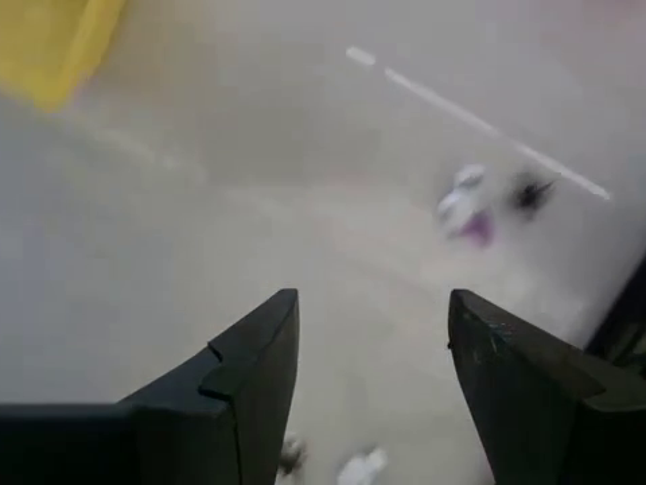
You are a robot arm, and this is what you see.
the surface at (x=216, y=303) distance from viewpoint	0.263 m
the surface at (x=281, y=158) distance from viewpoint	0.241 m
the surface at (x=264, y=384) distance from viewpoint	0.072 m
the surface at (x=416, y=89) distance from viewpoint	0.235 m
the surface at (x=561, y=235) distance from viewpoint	0.267 m
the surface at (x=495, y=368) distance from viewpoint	0.081 m
